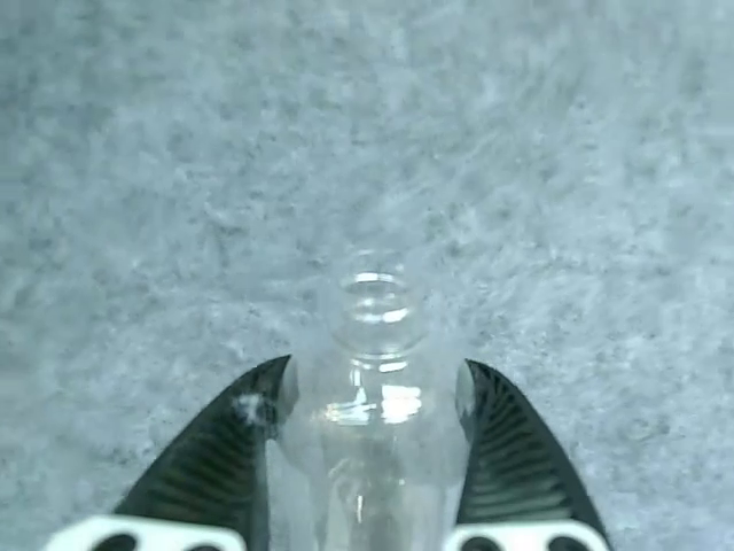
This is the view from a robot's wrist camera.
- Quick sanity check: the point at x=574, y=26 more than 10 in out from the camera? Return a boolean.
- false
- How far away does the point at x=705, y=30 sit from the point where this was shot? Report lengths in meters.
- ~0.129 m
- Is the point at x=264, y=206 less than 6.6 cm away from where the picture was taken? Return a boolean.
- false
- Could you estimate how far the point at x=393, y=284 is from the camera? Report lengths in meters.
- ~0.139 m
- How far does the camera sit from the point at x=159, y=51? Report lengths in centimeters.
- ~12.3 cm
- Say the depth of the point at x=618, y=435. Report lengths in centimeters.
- ~15.2 cm
